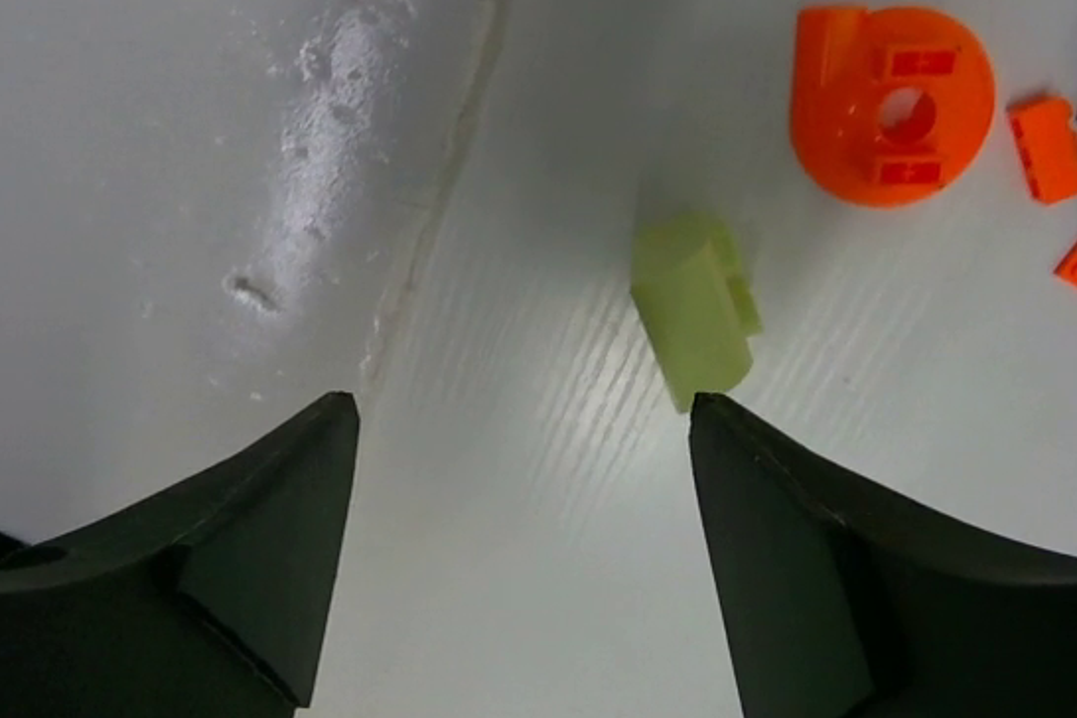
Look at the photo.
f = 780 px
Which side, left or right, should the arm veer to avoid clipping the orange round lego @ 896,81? left
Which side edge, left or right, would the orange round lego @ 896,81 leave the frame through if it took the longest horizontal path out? left
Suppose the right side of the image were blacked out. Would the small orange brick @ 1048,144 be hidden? yes
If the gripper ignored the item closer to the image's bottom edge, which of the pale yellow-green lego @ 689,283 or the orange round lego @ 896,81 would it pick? the orange round lego
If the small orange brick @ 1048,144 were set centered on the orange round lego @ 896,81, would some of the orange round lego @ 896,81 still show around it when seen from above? yes
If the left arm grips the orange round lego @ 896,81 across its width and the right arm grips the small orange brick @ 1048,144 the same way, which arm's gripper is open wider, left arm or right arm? left arm
